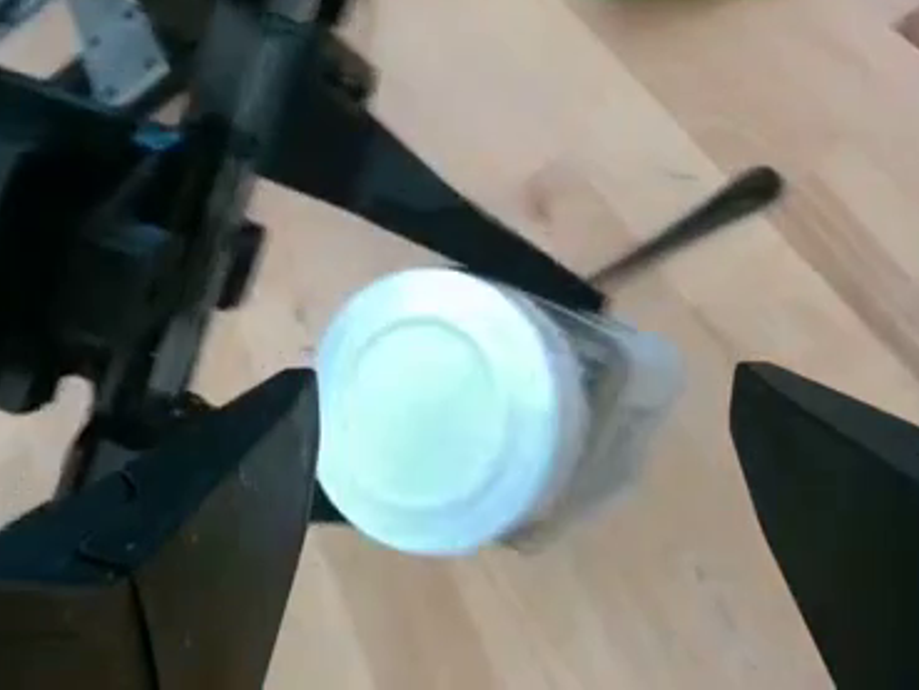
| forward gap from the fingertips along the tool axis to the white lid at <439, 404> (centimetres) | 1.2 |
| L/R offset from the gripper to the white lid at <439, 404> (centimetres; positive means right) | -1.1 |
